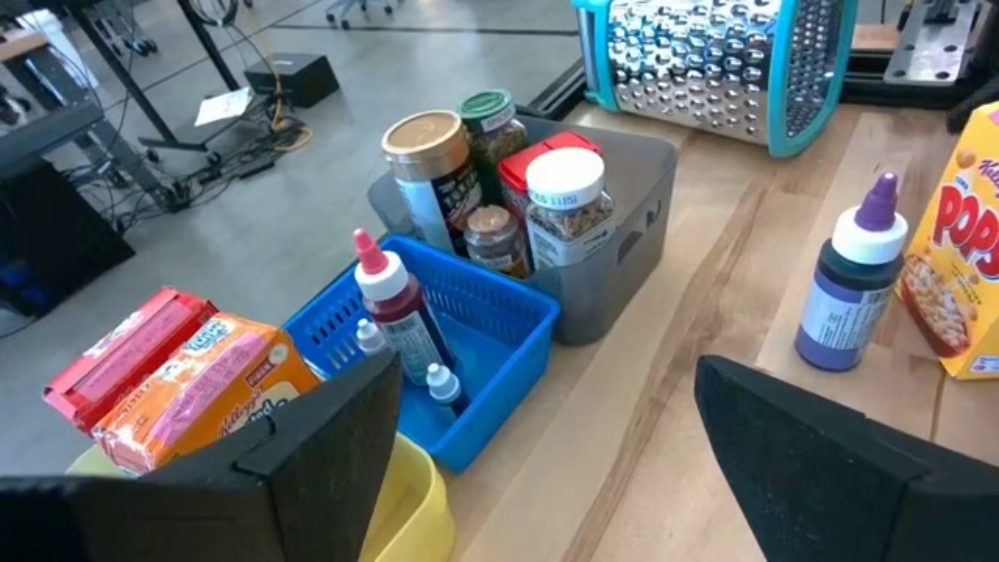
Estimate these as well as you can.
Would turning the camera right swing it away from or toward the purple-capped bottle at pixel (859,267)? toward
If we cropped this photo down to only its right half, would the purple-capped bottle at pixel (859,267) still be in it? yes
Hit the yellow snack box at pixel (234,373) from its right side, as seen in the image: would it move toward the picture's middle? no
